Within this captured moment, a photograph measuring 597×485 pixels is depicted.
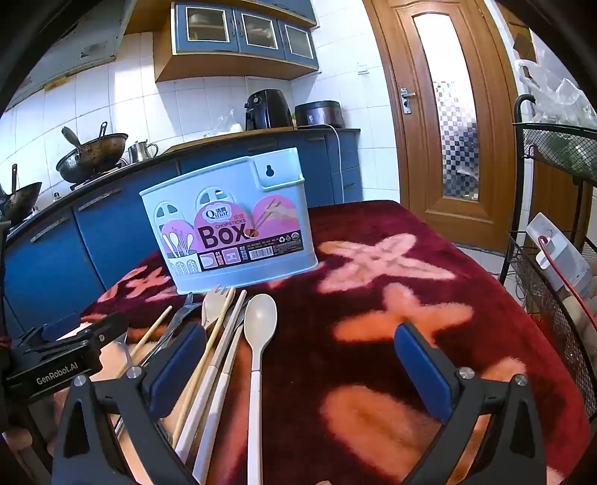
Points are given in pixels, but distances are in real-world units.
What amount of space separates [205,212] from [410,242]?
257mm

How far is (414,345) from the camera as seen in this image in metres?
0.09

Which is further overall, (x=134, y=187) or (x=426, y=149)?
(x=426, y=149)

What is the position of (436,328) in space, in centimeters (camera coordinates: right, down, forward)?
(10.0, 5.1, 14.0)

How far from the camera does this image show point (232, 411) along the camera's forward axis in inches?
4.46

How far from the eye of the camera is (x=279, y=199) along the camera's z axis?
231mm

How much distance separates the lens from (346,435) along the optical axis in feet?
0.30

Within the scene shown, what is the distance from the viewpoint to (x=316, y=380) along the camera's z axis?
0.13m

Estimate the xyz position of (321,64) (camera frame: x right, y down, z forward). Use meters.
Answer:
(0.165, -1.445, 1.242)

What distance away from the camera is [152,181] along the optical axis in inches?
22.78

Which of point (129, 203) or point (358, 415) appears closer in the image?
point (358, 415)

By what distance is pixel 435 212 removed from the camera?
1300 mm

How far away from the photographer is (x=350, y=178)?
1.43 m

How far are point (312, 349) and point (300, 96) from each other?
6.285ft

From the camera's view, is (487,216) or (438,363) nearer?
(438,363)

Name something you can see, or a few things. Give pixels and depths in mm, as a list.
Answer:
- red floral blanket [373,238]: 312 mm

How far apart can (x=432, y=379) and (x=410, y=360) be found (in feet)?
0.07

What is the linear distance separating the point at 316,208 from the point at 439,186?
1173mm
